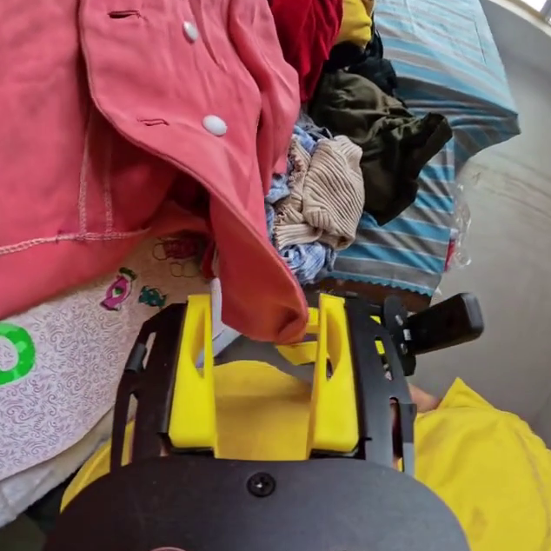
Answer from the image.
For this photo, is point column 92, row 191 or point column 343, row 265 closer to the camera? point column 92, row 191
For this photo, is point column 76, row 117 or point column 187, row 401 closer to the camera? point column 187, row 401
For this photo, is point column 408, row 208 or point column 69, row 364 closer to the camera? point column 69, row 364
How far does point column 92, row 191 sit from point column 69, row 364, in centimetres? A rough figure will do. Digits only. 12
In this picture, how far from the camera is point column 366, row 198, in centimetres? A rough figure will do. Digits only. 84
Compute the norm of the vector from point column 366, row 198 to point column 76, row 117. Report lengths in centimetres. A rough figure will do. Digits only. 88
